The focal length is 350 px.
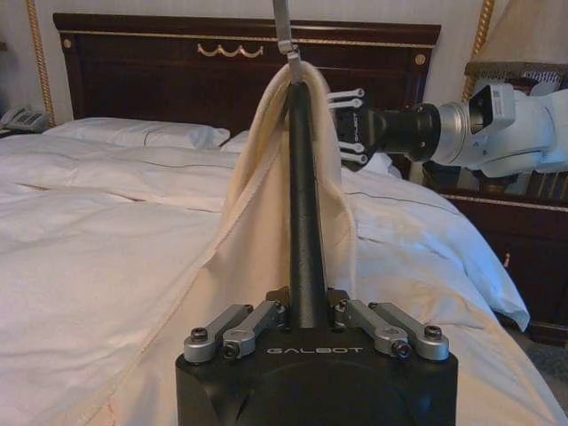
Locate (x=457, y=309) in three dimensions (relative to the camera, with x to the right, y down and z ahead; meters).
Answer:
(0.277, 0.146, 0.559)

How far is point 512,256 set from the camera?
130.4 centimetres

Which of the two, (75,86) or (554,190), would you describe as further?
(75,86)

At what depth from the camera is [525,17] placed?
4.123ft

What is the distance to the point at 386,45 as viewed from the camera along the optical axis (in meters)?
1.61

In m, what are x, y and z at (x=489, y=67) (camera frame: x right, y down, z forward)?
(0.790, -0.586, 1.339)

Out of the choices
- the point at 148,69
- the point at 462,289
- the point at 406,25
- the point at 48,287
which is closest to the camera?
the point at 48,287

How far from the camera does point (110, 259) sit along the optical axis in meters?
0.61

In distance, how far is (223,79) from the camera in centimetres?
181.6

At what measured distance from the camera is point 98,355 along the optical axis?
426 mm

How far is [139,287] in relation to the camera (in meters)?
0.56

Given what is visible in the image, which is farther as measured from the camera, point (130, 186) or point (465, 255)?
point (130, 186)

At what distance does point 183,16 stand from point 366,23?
930 millimetres

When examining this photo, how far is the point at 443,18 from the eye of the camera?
1.57 metres

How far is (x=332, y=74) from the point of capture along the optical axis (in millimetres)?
1700

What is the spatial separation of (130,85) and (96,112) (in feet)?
0.92

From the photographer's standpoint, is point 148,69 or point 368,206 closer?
point 368,206

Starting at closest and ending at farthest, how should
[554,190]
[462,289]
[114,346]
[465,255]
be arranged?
1. [114,346]
2. [462,289]
3. [465,255]
4. [554,190]

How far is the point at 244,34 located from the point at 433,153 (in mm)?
1599

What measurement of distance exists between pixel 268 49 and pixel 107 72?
3.016 feet

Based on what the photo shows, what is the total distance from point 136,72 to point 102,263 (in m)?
1.63

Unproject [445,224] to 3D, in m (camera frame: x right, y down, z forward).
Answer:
(0.368, 0.013, 0.802)

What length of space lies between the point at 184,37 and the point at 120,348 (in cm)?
175.1
